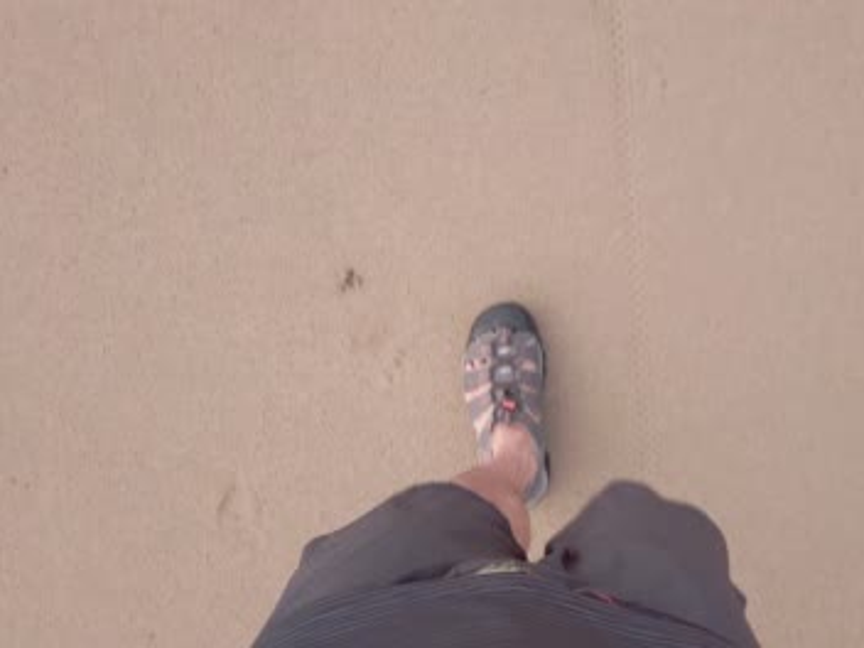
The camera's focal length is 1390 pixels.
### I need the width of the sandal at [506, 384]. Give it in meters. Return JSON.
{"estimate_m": 0.11}

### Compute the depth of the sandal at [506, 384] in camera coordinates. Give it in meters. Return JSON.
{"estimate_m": 1.90}

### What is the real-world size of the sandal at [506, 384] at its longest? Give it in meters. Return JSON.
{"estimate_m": 0.28}

